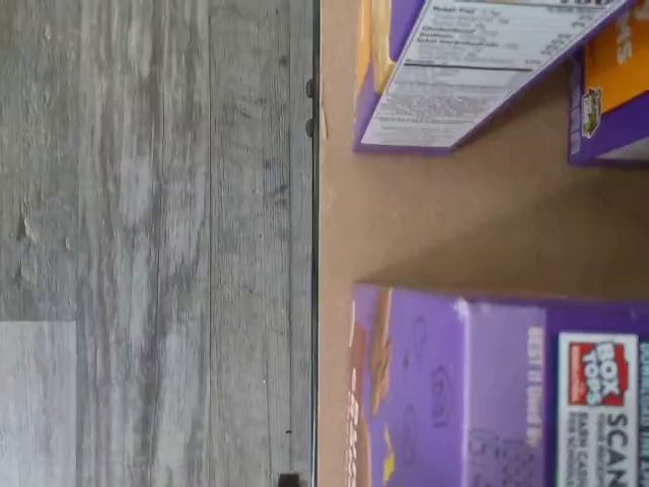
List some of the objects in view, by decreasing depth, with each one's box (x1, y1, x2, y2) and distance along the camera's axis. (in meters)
purple cardboard box: [569, 0, 649, 165]; 0.260 m
purple cardboard box: [353, 0, 629, 154]; 0.177 m
purple cardboard box: [346, 285, 649, 487]; 0.106 m

